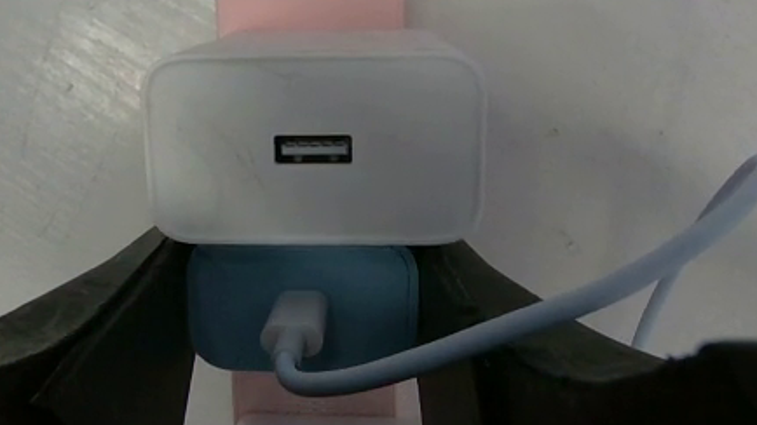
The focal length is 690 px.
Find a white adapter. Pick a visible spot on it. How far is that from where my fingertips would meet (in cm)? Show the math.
Where the fingertips would meet: pixel (305, 222), depth ≈ 14.9 cm
White adapter: pixel (290, 136), depth ≈ 10.7 cm
Forward = object depth - fingertip depth = 10.7 - 14.9 = -4.2 cm
Right of the fingertips ≈ -0.1 cm
Down from the fingertips ≈ -1.9 cm
Straight-line distance = √(forward² + right² + down²) = √((-4.2)² + (-0.1)² + (-1.9)²) = 4.6 cm
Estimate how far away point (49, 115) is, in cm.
19.5
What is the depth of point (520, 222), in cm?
19.4
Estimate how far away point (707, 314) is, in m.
0.196
